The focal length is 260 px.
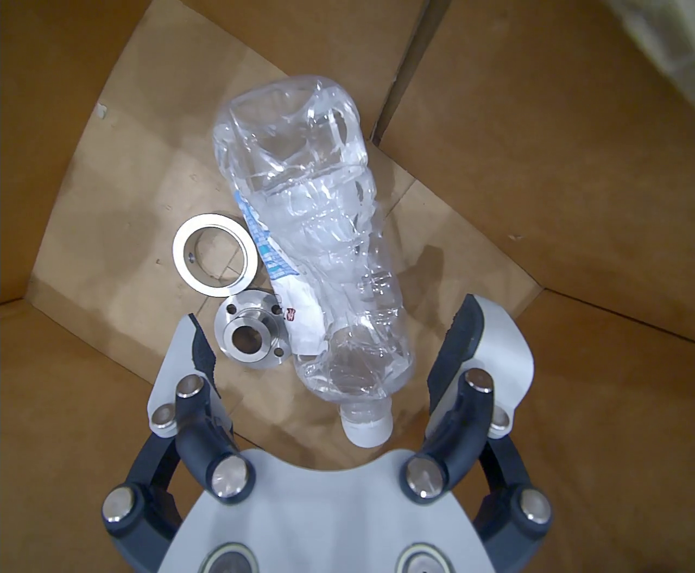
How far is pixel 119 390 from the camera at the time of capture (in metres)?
0.177

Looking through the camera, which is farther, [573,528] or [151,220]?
[151,220]

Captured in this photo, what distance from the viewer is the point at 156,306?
18.3 centimetres

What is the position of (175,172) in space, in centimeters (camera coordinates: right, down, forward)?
(-9.8, -7.4, 16.0)

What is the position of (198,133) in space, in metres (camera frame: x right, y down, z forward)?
(-0.081, -0.095, 0.153)

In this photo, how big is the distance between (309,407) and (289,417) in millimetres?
18

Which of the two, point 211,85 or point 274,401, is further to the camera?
point 274,401

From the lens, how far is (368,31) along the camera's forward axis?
76 mm

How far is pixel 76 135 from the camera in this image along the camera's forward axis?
0.146 metres

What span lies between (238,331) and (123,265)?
91mm

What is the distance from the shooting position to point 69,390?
0.503 ft

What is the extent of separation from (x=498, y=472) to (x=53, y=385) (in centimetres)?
22.6

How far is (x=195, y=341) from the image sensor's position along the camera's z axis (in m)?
0.102

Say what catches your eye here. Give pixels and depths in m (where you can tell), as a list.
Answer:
- metal flange (251, 336): 0.179 m
- crushed clear plastic bottle (320, 244)
- flat metal ring (214, 256)

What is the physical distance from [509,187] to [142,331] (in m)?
0.236

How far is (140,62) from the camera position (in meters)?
0.142

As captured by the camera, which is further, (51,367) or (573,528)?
(51,367)

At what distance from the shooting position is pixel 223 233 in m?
0.169
